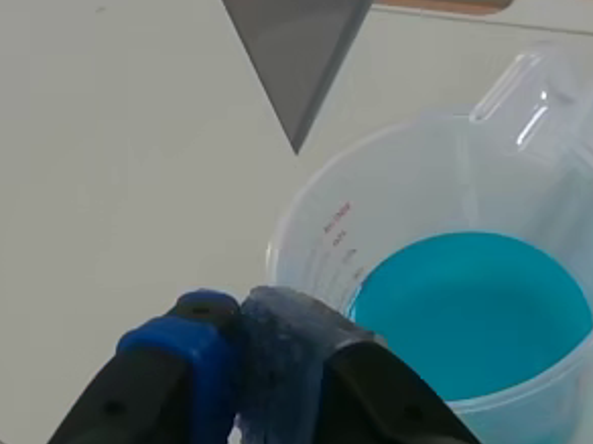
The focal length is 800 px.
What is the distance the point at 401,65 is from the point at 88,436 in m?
0.319

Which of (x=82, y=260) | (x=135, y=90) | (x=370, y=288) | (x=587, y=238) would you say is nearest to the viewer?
(x=587, y=238)

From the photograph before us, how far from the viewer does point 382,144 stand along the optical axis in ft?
0.846

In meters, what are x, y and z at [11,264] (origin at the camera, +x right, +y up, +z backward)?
(-0.142, -0.021, -0.384)

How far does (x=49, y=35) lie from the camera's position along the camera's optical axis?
469 millimetres

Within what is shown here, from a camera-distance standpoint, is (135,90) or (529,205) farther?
(135,90)

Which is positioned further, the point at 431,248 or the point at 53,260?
the point at 53,260

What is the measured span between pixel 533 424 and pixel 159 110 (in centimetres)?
24.8

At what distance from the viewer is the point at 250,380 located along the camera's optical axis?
12.0cm

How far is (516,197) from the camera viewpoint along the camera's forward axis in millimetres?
269

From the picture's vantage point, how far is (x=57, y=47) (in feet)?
1.514

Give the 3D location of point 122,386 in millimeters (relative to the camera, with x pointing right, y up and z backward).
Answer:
(-21, -20, -92)

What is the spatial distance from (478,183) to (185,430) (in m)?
0.189

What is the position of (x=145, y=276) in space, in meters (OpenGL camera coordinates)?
(-0.069, -0.025, -0.357)

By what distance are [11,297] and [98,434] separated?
1.032 ft

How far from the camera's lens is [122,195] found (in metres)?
0.386

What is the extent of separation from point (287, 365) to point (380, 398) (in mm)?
20

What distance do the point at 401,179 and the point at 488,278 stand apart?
48mm

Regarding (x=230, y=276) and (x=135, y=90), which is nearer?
(x=230, y=276)

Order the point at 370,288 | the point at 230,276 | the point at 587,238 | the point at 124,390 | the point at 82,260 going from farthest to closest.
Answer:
1. the point at 82,260
2. the point at 230,276
3. the point at 370,288
4. the point at 587,238
5. the point at 124,390

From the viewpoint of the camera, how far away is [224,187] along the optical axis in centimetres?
37.2

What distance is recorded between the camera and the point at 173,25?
0.441 metres

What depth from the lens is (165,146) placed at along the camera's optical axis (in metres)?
0.395
